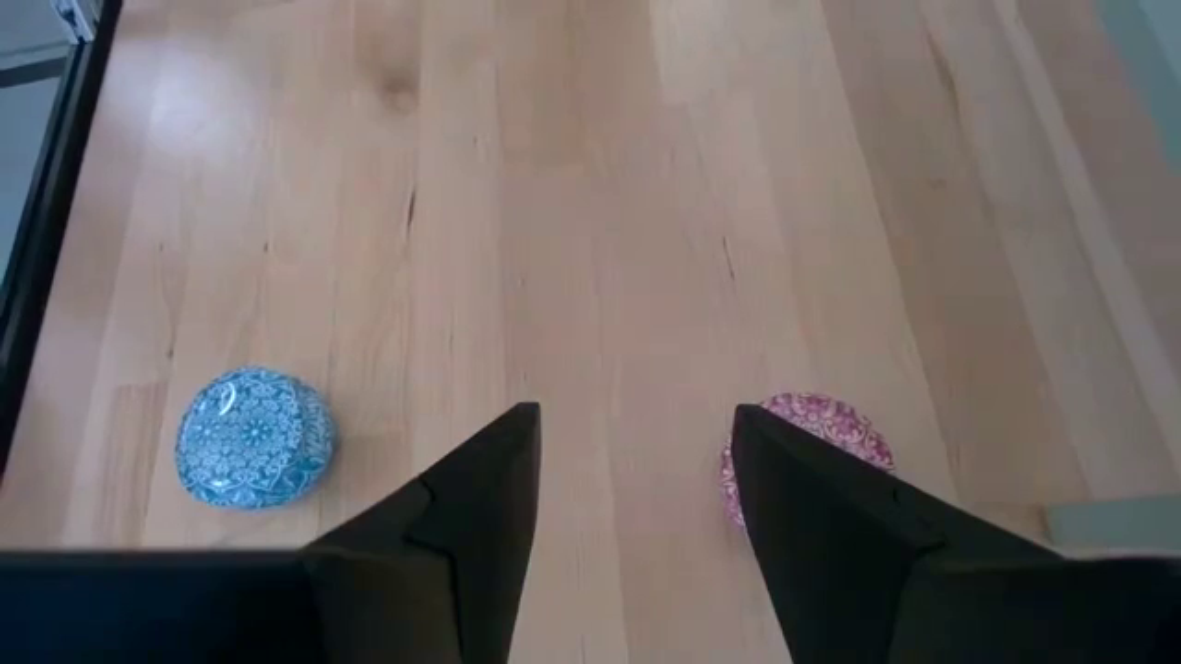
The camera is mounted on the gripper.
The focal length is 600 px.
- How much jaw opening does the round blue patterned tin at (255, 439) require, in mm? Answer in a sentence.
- Edge to edge, the round blue patterned tin at (255, 439) spans 65 millimeters.
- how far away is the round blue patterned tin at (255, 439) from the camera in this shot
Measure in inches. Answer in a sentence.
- The estimated depth of the round blue patterned tin at (255, 439) from the camera is 10.0 inches.
